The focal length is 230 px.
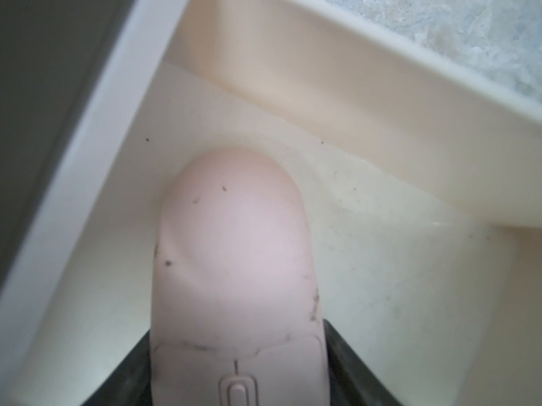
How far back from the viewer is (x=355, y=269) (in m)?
0.114

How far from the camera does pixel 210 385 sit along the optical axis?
0.061 m

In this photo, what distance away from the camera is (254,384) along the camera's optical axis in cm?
6.3

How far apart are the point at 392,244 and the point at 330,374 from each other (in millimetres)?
62

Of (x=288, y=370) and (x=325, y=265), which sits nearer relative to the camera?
(x=288, y=370)

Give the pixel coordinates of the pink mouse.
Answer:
(231, 245)

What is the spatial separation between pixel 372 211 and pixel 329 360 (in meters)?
0.062

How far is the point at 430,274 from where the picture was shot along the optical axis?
0.387 feet

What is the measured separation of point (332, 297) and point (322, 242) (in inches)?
1.06

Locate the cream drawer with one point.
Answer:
(375, 115)

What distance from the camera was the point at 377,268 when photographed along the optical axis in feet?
0.378

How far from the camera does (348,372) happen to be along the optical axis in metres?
0.069

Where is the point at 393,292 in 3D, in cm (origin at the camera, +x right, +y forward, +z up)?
(5.8, 11.8, -4.0)

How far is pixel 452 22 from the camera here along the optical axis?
0.658ft

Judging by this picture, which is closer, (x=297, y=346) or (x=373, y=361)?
(x=297, y=346)

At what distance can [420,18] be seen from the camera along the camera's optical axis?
19.9cm

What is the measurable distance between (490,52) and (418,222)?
0.588 ft

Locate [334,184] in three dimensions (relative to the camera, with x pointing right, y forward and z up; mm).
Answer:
(28, 108, 8)

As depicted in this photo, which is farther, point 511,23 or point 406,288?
point 511,23
